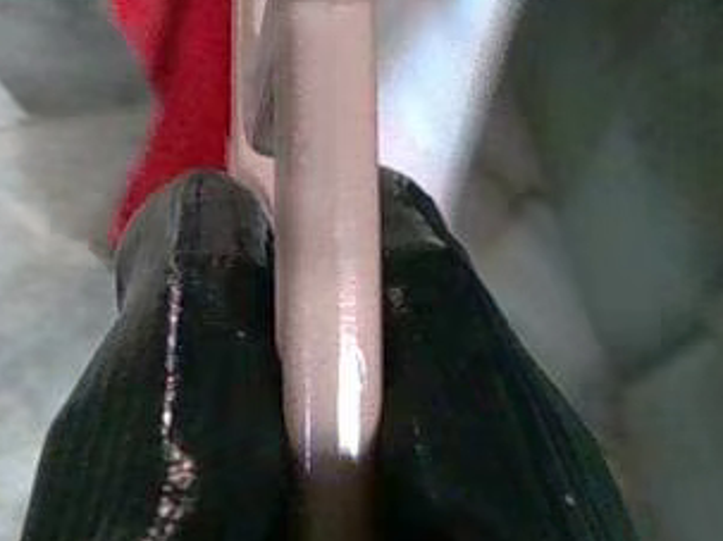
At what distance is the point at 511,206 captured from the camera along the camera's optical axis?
928mm

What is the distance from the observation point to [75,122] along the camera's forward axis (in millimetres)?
851

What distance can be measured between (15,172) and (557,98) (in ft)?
1.54

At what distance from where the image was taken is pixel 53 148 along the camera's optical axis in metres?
0.83

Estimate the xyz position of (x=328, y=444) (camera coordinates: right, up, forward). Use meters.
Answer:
(-0.002, -0.011, 0.064)

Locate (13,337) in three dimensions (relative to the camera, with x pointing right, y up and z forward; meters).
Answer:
(-0.282, -0.056, 0.762)

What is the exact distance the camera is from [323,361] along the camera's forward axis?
0.07 meters

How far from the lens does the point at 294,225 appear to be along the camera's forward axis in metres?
0.07

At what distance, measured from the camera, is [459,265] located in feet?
0.25

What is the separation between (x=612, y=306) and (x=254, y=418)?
782 millimetres

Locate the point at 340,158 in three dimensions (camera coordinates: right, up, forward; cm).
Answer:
(-0.2, 0.8, 6.8)

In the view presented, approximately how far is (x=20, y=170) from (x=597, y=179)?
19.05 inches

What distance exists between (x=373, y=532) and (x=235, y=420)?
0.038 feet

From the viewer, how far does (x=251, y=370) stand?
0.07m

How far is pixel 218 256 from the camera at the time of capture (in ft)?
0.24

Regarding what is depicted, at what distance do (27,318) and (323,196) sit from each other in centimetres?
75.6

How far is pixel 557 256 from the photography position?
0.92m
